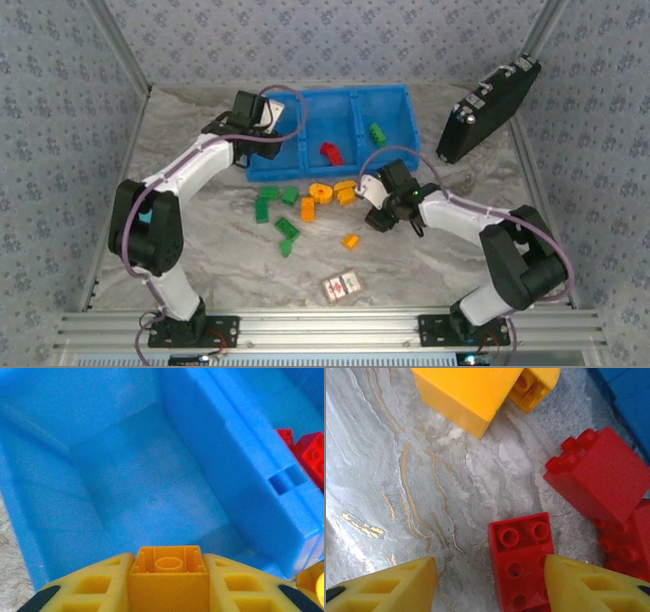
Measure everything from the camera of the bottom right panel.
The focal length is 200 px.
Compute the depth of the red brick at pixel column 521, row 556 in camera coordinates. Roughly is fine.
The camera is 4 in from the red brick at pixel column 521, row 556.
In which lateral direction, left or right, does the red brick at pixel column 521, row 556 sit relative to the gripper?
Confirmed: right.
